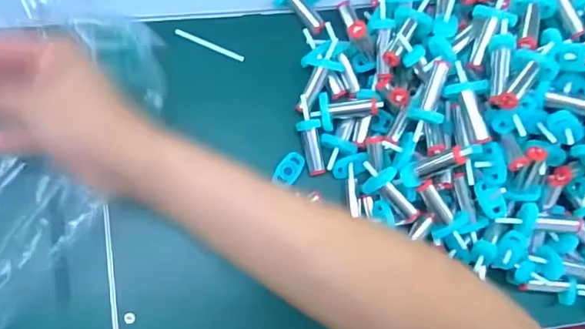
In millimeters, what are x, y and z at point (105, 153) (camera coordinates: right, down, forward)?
(-113, -6, 294)

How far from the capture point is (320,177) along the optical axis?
0.407 meters

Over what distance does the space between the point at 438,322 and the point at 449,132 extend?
0.173 meters

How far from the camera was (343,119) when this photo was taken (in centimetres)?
41.4

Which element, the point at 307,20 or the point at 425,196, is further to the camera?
the point at 307,20

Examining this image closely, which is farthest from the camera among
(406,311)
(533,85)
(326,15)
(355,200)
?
(326,15)

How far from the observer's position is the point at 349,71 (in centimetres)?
41.4

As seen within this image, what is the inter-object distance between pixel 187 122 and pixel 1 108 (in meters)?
0.145

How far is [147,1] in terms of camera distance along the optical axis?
408 millimetres

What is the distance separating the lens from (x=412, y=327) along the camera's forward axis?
27.1 centimetres

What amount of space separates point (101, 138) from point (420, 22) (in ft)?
0.836

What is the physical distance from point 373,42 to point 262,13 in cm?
9.8

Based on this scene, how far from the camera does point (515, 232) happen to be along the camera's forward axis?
1.247ft

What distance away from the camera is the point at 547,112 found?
0.361 m

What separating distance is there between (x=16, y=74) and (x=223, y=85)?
166 mm

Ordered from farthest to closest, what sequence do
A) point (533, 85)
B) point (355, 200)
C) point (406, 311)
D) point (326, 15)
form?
point (326, 15)
point (355, 200)
point (533, 85)
point (406, 311)

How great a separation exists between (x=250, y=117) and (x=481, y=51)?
188 mm

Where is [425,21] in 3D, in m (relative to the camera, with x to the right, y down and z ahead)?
(0.103, -0.109, 0.392)

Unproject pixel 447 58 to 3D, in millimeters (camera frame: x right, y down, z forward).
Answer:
(116, -78, 376)

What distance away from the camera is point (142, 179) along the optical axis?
29.7 centimetres

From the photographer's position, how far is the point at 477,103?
0.363 m
